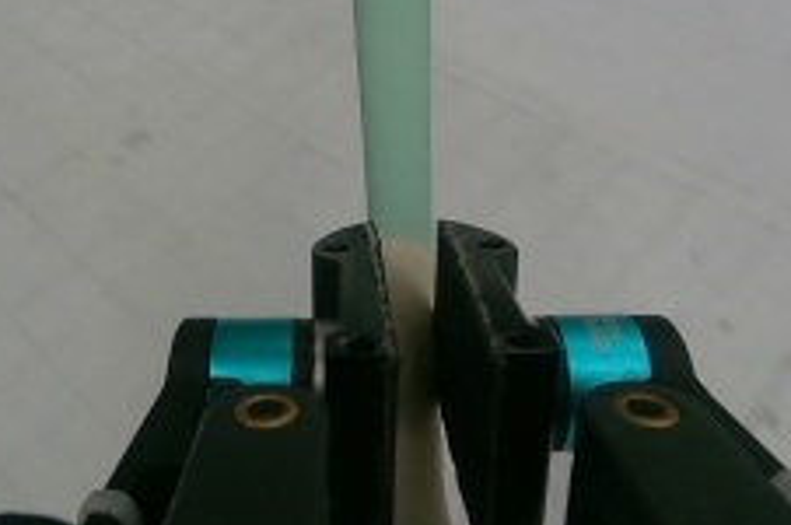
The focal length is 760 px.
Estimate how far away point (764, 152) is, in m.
0.203
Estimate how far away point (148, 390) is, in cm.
18.9
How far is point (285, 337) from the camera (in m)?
0.086
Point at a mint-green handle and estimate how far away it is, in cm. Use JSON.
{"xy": [383, 89], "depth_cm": 10.8}
